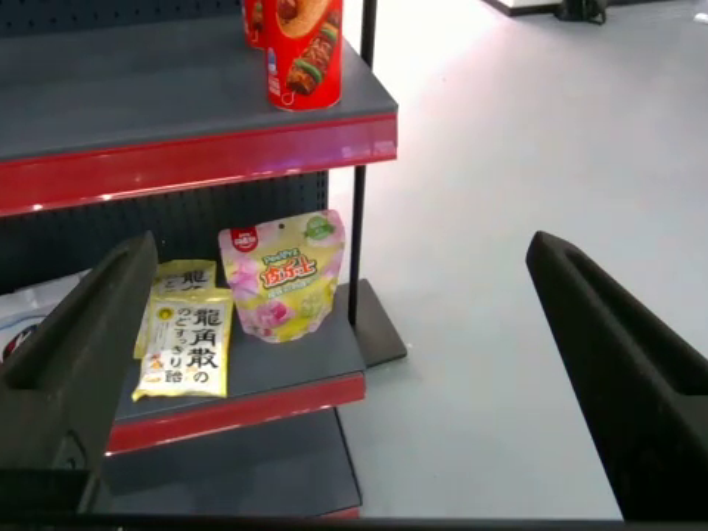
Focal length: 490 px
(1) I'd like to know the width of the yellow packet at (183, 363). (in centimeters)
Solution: 11.9
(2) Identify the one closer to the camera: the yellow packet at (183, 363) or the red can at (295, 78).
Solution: red can
